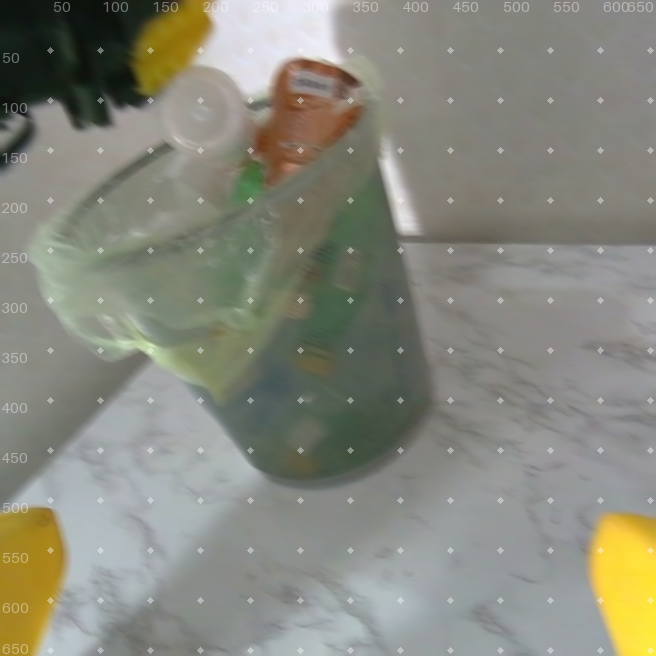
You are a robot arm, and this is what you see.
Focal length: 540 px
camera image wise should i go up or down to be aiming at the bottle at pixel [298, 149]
Up
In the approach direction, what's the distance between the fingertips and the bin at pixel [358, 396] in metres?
0.301 meters
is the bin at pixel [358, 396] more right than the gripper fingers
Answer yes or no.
Yes
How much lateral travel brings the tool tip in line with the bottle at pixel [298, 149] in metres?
Left by 0.019 meters
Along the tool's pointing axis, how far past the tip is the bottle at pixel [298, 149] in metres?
0.285 meters
